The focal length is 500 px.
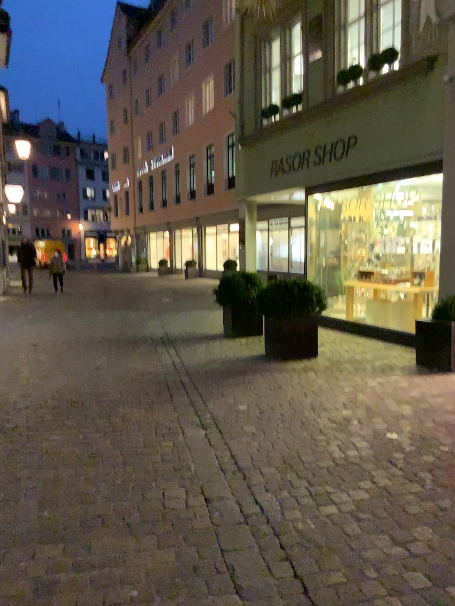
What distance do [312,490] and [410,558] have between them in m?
0.68

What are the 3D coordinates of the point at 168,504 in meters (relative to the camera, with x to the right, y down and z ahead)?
(-0.30, 1.06, 2.55)

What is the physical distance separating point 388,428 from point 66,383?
9.67 feet

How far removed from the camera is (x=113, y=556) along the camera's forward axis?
211cm

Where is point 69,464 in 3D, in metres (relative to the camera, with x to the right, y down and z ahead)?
(-0.94, 1.00, 2.99)

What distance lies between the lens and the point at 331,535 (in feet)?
7.52

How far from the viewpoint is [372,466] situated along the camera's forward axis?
9.80 feet

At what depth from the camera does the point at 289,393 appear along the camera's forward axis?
4531 mm

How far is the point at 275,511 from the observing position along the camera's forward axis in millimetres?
2500

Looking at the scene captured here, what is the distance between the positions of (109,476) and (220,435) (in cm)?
93

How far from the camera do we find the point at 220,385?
4.78 metres

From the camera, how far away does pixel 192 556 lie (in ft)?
6.98

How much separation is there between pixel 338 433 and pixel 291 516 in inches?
46.6

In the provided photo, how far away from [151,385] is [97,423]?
1.10 meters

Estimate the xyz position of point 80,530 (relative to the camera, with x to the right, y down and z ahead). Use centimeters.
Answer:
(-67, 107, 230)

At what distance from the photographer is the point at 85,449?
10.5 feet

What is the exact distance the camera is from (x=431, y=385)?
4656mm
